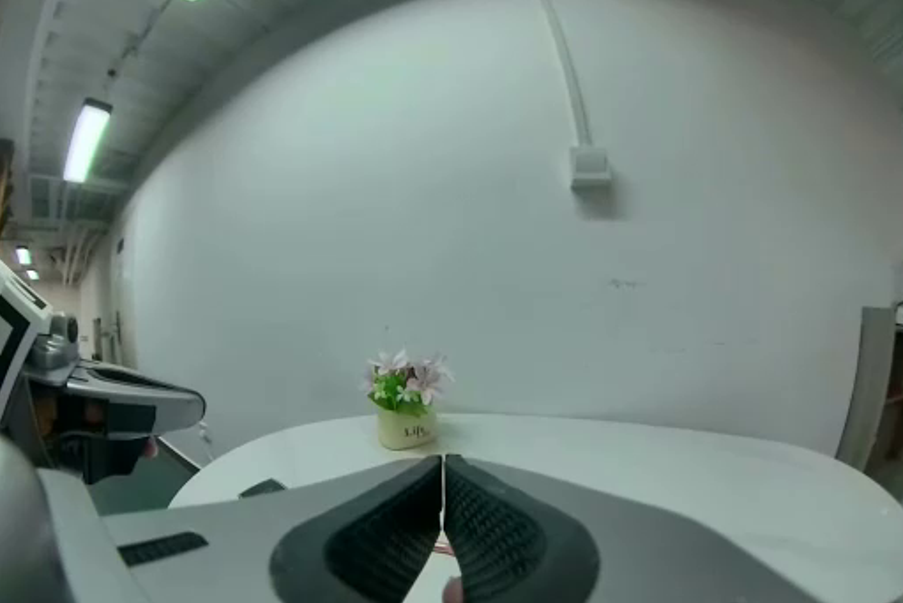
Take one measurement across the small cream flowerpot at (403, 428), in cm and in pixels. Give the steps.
True size ≈ 12.0 cm
Edges: (375, 428), (437, 428)
Size in the image = 437 - 375 = 62 px
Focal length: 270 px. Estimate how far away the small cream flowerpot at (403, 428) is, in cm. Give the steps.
Depth = focal length · true size / size in the image = 270 · 12.0 / 62 = 52.3 cm
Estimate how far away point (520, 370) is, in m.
0.61
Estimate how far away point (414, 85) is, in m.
0.61
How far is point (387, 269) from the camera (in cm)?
68.5
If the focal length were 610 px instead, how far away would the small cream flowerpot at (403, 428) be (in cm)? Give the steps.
Depth = focal length · true size / size in the image = 610 · 12.0 / 62 = 118.1 cm
